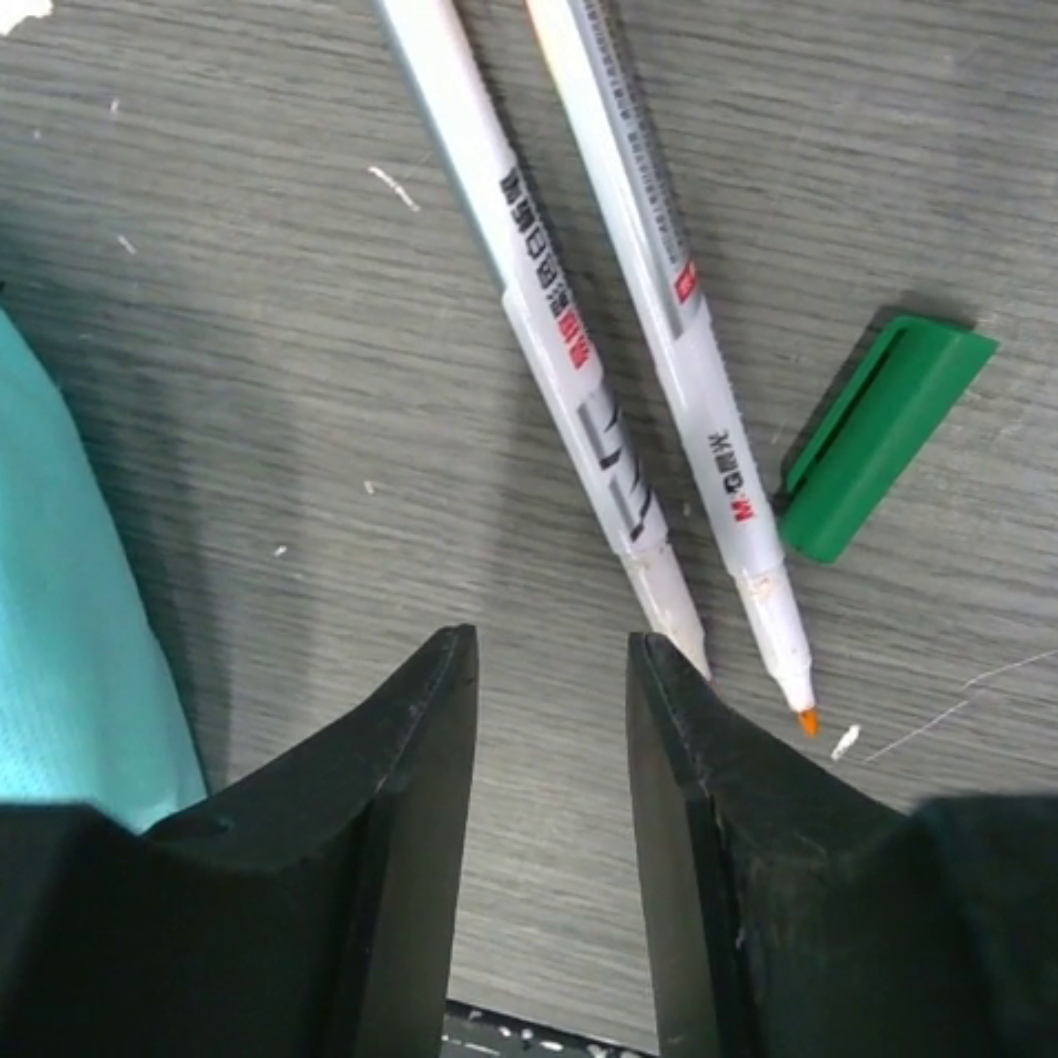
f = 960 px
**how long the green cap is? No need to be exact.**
4 centimeters.

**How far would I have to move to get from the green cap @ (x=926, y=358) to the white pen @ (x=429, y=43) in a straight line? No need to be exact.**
8 centimeters.

